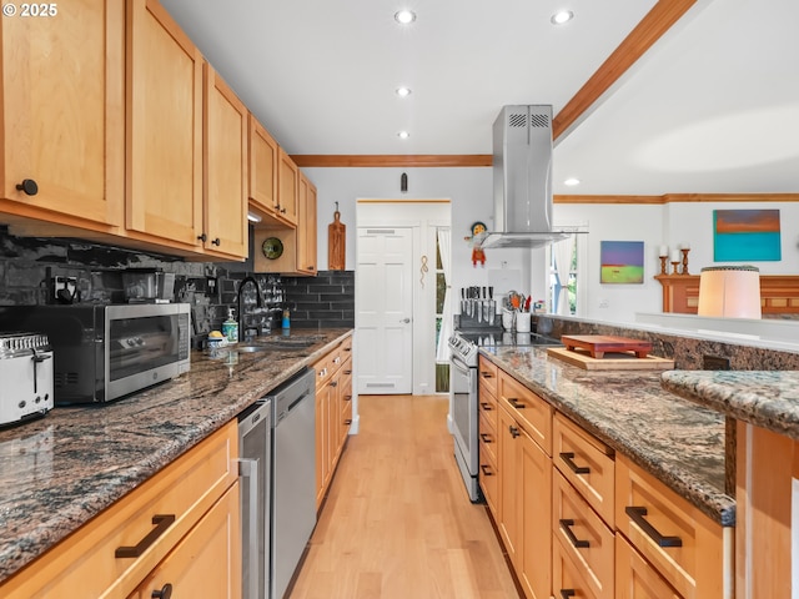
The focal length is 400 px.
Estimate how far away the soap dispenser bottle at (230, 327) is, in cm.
248.0
